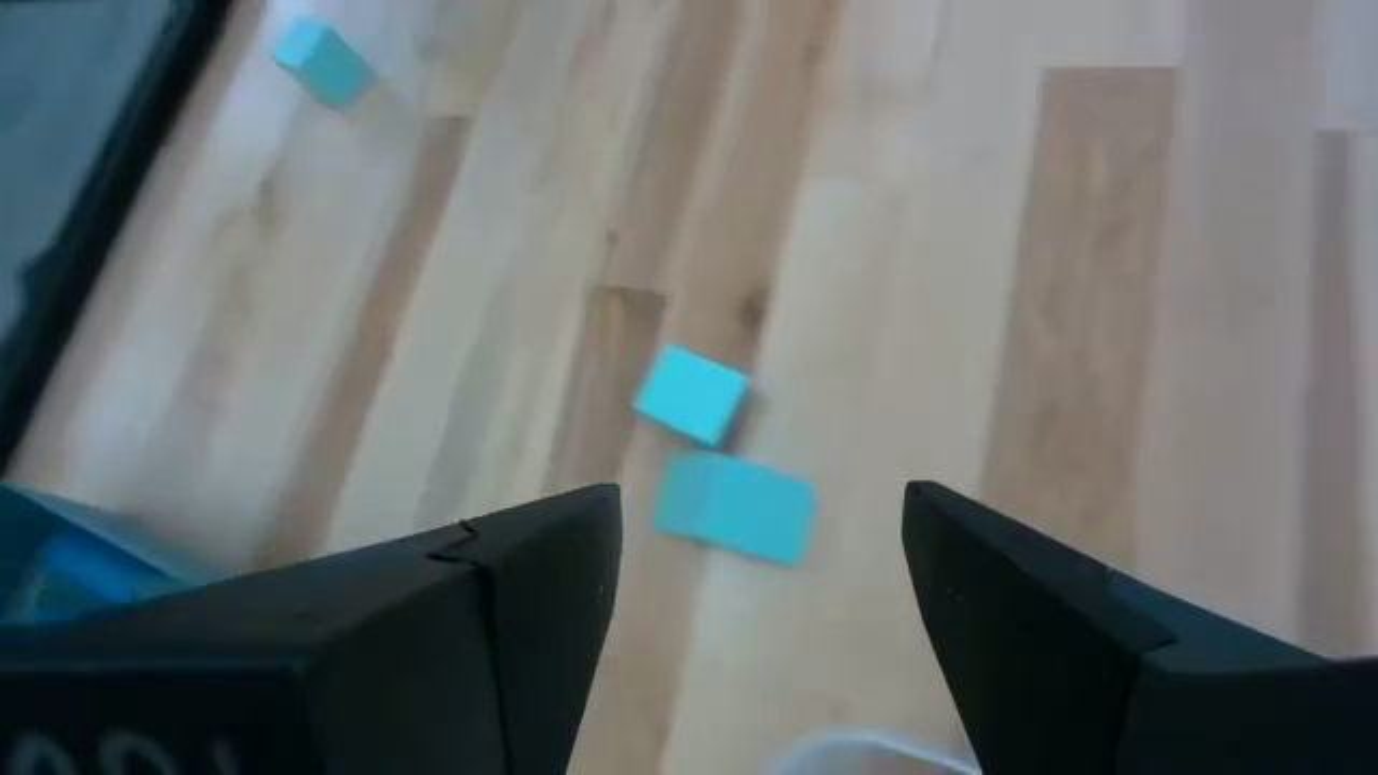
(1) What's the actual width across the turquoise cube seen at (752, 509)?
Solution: 32 mm
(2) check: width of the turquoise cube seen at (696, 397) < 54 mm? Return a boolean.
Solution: true
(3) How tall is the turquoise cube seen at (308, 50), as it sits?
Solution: It stands 30 mm high.
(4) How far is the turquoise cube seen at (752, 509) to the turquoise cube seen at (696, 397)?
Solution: Roughly 46 mm.
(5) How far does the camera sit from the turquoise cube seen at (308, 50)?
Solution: I'd estimate 367 mm.
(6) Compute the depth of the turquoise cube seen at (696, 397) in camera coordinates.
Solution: 260 mm.
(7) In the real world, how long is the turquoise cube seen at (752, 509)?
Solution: Best guess, 60 mm.
